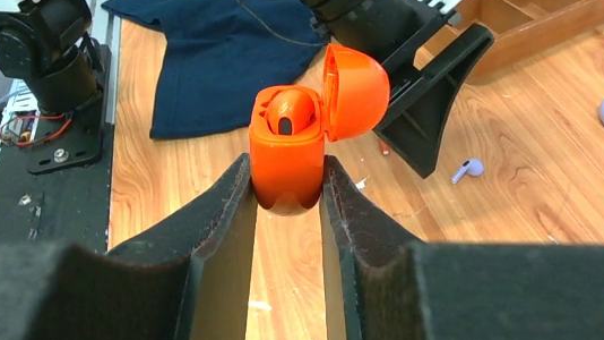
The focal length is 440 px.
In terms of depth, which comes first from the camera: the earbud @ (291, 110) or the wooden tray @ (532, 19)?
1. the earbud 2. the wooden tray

1. the earbud

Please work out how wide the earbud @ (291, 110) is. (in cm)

1.3 cm

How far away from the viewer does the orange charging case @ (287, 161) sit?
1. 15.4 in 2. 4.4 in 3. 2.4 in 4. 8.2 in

2. 4.4 in

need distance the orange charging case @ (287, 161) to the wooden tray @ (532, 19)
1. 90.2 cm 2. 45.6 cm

2. 45.6 cm

